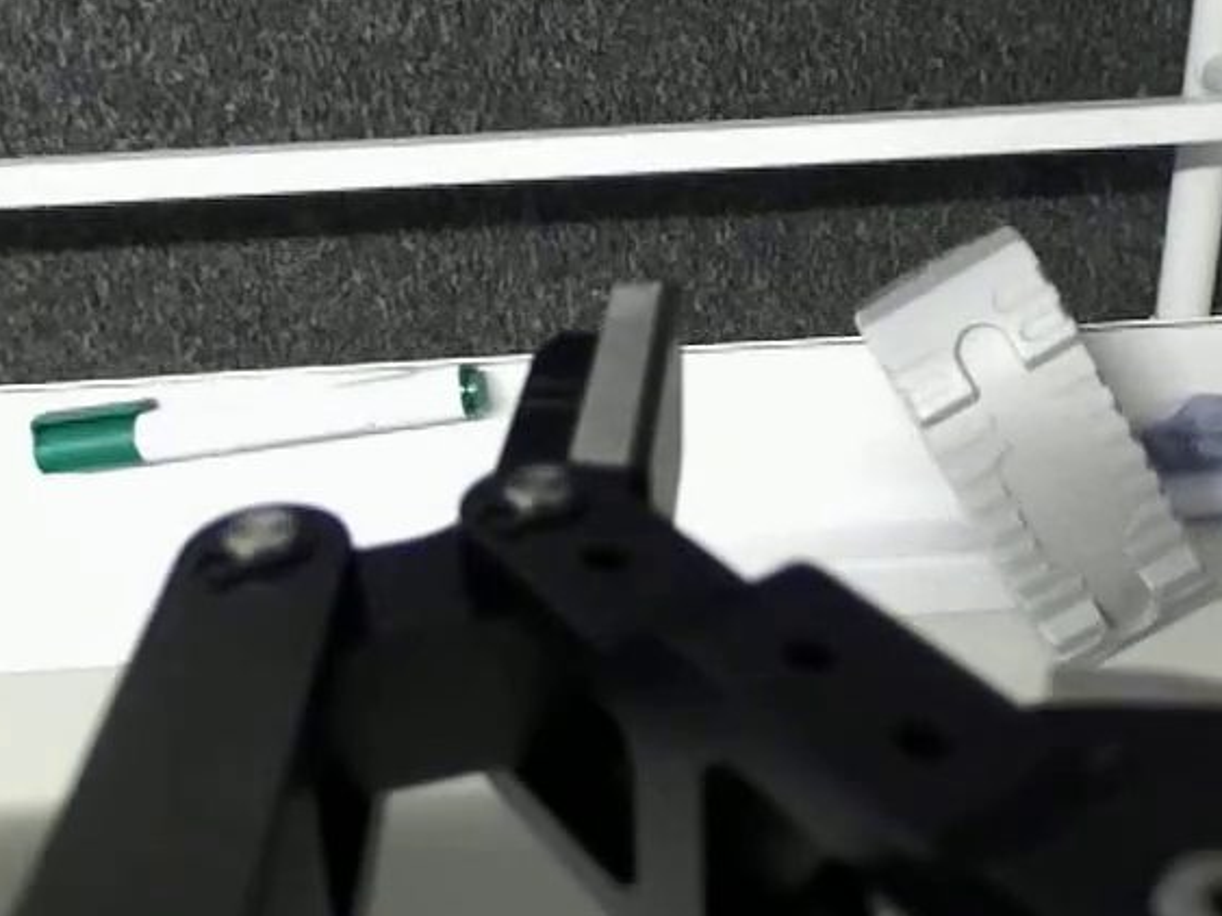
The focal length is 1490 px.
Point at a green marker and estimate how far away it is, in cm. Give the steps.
Position in the image: (298, 415)
Edges: (34, 445), (489, 392)
Size in pixels = sqrt((489 - 34)^2 + (445 - 392)^2) = 458 px
True size: about 14.6 cm
Depth = focal length * true size / size in pixels = 1490 * 14.6 / 458 = 47.5 cm
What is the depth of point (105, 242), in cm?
116.2
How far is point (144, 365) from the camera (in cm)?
120.9
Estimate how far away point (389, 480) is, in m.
0.496
